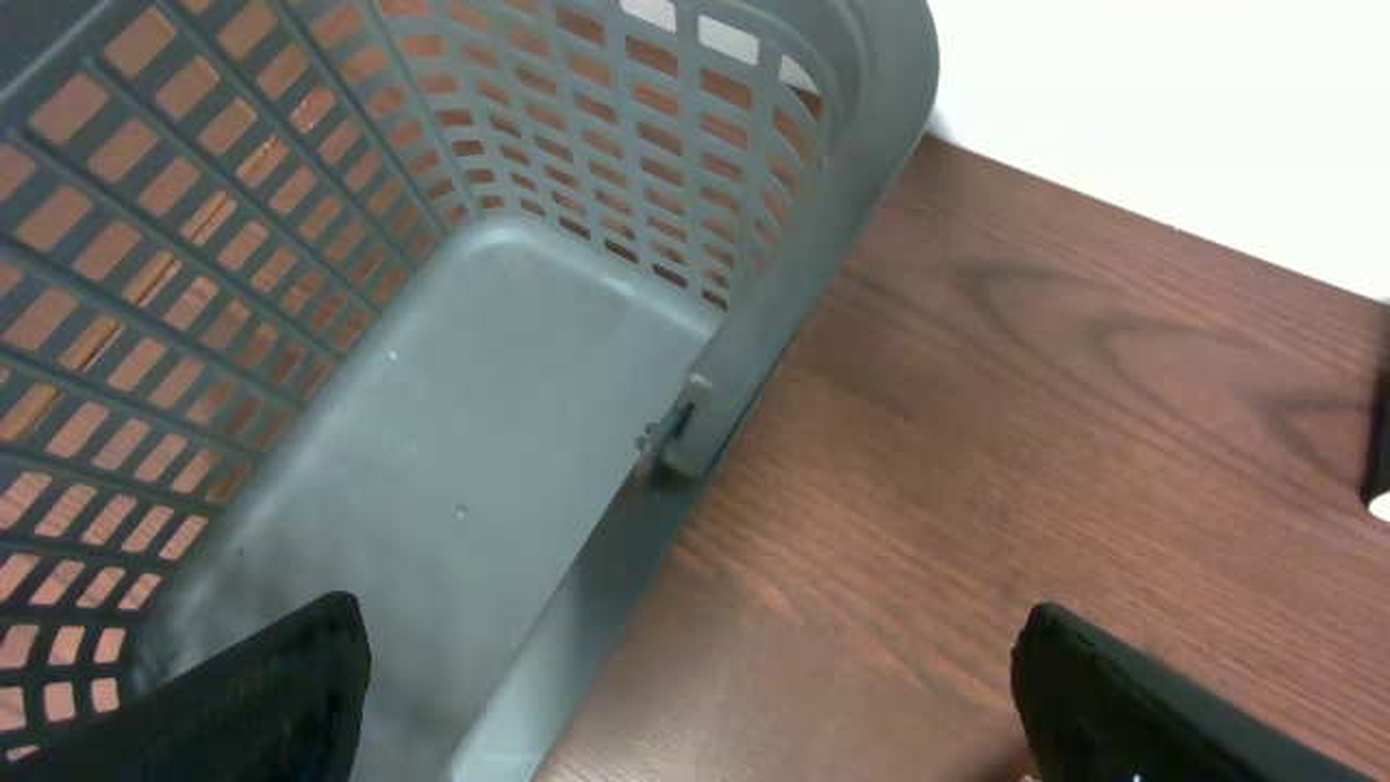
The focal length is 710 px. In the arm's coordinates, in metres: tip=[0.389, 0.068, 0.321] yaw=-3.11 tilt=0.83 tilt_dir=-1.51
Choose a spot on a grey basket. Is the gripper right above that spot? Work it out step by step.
Grey basket: at (600, 164)
Spot straight below the gripper: (712, 660)
Error right in the image ≈ -0.058 m
Error up in the image ≈ 0.238 m
Image right, in the arm's axes = (cos(yaw), sin(yaw)) = (cos(-3.11), sin(-3.11)) = (-1.000, -0.032)
Image up, in the arm's axes = (-sin(yaw), cos(yaw)) = (0.032, -1.000)
Move = error right × image right + error up × image up = -0.058 × (-1.000, -0.032) + 0.238 × (0.032, -1.000) = (0.066, -0.236) m
Target = tip + move = (0.389, 0.068) + (0.066, -0.236) = (0.455, -0.168) m
Length of the move = √(0.066² + (-0.236)²) = 0.245 m
Lined up (within 0.02 m)? 0.245 ≥ 0.02, so no
